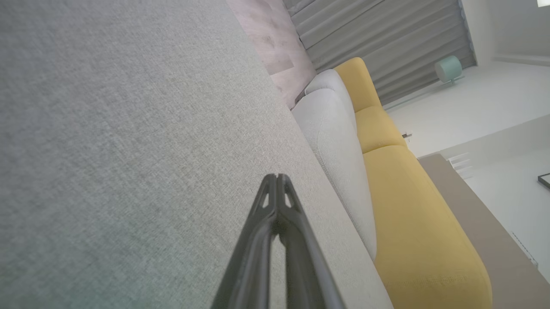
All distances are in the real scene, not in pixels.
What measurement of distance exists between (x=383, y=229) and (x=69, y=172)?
1085mm

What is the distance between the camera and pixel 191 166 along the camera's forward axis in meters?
0.152

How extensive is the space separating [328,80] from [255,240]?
2007 millimetres

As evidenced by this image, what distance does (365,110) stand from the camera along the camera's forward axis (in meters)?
2.614

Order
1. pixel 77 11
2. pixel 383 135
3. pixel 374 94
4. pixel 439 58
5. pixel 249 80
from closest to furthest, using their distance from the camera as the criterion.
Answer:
pixel 77 11 → pixel 249 80 → pixel 383 135 → pixel 374 94 → pixel 439 58

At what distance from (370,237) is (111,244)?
2.698 feet

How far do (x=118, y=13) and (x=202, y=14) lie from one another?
0.129 meters

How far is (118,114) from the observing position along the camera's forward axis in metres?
0.122

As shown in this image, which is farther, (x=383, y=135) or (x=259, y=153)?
(x=383, y=135)

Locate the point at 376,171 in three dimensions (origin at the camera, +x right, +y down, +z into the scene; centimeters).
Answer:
(67.1, 5.3, 139.1)

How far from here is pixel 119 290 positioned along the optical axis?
0.098 meters

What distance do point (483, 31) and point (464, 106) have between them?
146.9 centimetres

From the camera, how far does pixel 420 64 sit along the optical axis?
10.071 feet

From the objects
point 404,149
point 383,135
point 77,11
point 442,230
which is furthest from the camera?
point 383,135

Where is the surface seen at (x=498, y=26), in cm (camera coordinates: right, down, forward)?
(289.6, -179.3, 250.7)

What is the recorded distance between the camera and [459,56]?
2.890 metres

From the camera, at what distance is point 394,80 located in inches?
128.52

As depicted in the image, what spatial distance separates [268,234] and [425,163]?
6.782 ft

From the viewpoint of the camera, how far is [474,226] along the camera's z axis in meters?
1.072

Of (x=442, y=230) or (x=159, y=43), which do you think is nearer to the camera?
(x=159, y=43)

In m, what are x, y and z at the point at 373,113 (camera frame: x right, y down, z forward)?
(1.120, -0.583, 2.386)

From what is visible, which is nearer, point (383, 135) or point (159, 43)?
point (159, 43)

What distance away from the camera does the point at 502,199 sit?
136.1 cm
